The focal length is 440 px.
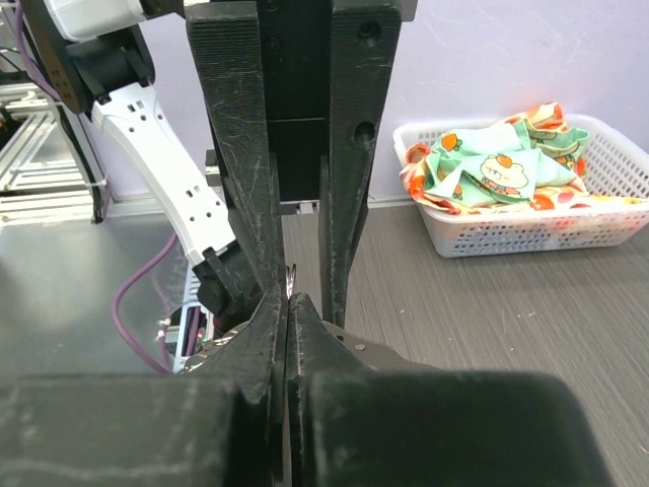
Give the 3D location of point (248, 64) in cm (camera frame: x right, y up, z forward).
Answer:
(-2.4, 5.7, 14.0)

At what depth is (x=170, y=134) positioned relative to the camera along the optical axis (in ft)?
1.501

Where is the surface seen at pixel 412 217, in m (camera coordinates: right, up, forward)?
(0.142, 0.042, 0.730)

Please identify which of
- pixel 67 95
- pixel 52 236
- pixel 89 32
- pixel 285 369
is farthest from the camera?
pixel 52 236

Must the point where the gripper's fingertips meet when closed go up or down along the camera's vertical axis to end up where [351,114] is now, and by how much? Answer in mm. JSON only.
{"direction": "up", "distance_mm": 64}

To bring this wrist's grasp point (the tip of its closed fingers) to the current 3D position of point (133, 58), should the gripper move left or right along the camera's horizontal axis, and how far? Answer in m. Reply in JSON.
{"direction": "left", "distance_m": 0.185}

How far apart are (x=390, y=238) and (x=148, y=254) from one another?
38.0 cm

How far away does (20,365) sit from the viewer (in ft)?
1.714

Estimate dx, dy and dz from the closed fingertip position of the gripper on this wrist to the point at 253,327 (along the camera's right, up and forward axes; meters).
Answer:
(-0.005, -0.001, -0.041)

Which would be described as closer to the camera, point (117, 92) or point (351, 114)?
point (351, 114)

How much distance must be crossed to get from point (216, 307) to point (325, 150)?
336mm

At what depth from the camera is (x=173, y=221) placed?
0.460m

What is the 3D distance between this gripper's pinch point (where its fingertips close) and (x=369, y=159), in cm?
5.9

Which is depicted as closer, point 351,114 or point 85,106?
point 351,114

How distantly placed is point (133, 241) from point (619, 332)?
69.8 centimetres

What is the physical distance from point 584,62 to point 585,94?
6.1 centimetres

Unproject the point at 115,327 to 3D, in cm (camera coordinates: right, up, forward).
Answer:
(-28.0, -11.2, 56.7)

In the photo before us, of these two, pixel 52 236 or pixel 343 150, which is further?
pixel 52 236

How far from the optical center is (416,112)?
742mm

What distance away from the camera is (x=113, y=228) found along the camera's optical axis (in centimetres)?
71.4

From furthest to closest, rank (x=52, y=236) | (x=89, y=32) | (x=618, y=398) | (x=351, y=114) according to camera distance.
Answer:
(x=52, y=236), (x=618, y=398), (x=89, y=32), (x=351, y=114)

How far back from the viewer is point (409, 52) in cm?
67.2

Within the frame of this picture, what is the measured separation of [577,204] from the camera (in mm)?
631

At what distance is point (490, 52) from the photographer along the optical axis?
0.686 metres

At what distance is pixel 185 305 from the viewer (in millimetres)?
591

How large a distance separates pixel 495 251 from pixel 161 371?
1.590ft

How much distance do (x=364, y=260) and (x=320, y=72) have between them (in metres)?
0.513
